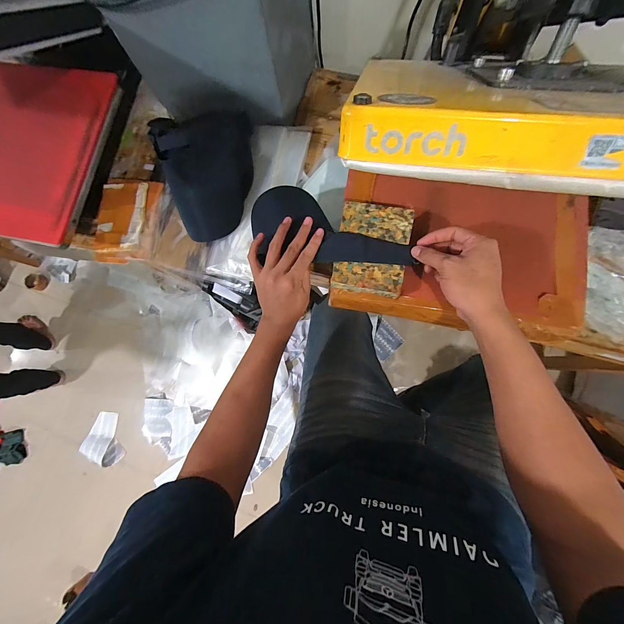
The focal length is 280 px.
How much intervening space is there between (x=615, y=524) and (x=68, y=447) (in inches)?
72.92

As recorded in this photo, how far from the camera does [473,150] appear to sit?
197 mm

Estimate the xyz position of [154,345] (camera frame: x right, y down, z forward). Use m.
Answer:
(-0.754, 0.161, 1.355)

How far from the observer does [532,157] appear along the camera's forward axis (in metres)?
0.195

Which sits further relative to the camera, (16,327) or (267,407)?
(16,327)

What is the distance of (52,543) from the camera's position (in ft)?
4.600

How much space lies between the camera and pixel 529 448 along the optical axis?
31.2cm

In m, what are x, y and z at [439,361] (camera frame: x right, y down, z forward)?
(0.552, 0.215, 1.227)

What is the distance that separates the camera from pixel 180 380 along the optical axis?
1322 millimetres

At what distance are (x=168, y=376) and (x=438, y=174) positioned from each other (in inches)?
55.41

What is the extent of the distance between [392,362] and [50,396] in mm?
1572

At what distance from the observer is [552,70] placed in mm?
280

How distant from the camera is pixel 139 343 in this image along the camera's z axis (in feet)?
4.612

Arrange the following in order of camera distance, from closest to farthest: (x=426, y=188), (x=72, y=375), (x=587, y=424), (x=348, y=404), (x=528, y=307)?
(x=528, y=307)
(x=426, y=188)
(x=348, y=404)
(x=587, y=424)
(x=72, y=375)

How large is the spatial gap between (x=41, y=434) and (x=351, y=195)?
1.760 meters

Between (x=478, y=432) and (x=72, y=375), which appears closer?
(x=478, y=432)

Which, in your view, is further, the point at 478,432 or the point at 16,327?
the point at 16,327

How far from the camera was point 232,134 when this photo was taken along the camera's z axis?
523mm

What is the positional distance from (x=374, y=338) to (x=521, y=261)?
0.874 metres

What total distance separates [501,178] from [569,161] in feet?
0.131

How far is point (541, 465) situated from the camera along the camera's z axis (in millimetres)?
303

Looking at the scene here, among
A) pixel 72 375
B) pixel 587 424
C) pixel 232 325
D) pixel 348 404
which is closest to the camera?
pixel 348 404

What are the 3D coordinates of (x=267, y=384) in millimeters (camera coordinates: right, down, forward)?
(-71, 116, 456)
